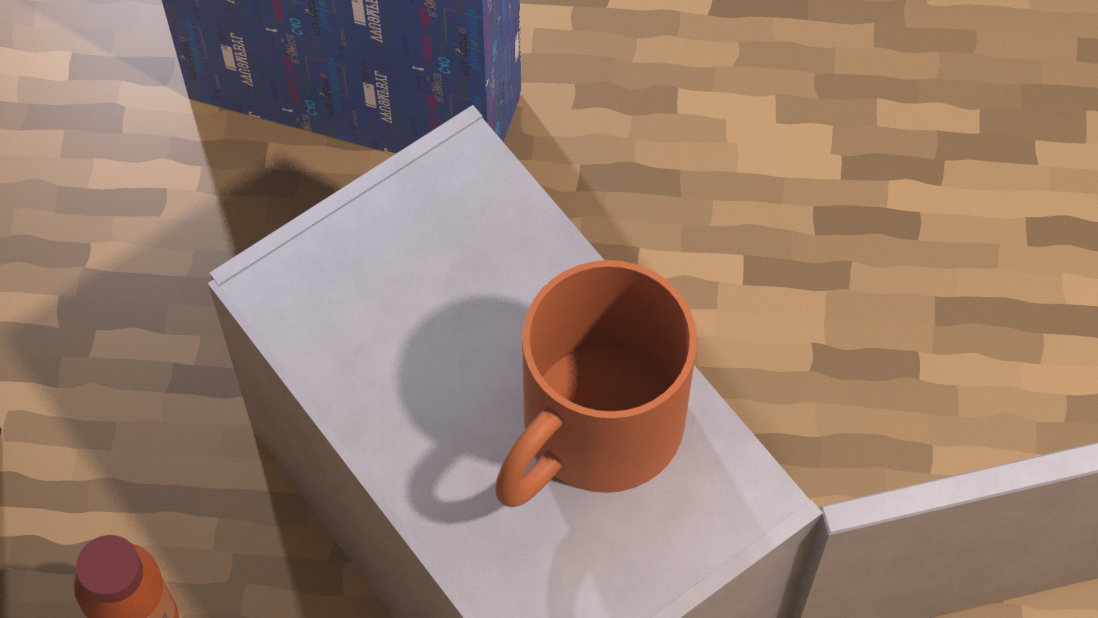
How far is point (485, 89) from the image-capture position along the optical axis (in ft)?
3.79

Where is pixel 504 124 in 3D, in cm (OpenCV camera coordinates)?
(-2.5, -10.4, 124.1)

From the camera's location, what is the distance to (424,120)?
120.4 cm

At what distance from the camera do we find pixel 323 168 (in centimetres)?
124.6

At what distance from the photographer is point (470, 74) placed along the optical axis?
114.6cm

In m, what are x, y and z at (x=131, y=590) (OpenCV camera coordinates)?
(-0.201, 0.135, 1.054)

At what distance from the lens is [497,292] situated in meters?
1.02

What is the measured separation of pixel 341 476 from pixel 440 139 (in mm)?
169

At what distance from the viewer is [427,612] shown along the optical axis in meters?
1.03

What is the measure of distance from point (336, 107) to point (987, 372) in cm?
38.7

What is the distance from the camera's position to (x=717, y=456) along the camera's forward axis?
98.1cm

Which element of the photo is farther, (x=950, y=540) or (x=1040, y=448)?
(x=1040, y=448)

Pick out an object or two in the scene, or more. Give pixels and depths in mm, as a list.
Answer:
- bottle (121,581): 1047 mm

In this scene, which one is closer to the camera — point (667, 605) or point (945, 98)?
point (667, 605)

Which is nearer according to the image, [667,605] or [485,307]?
[667,605]

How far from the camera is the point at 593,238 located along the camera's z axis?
1227 millimetres

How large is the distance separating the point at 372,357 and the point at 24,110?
0.37 m

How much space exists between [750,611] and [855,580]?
2.04 inches
